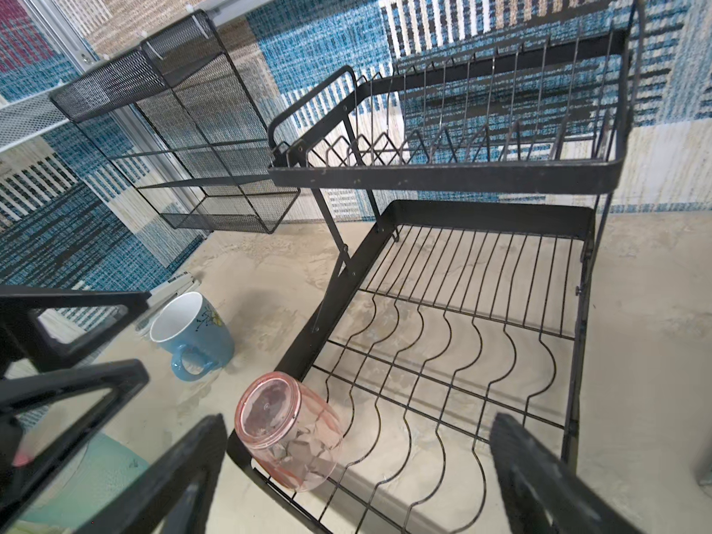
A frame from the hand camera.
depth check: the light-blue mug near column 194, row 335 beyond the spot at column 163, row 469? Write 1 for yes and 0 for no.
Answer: 1
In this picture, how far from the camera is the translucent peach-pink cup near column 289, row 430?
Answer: 262 millimeters
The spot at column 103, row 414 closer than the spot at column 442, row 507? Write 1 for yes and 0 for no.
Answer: 1
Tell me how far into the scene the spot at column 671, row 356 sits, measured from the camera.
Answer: 297 millimeters
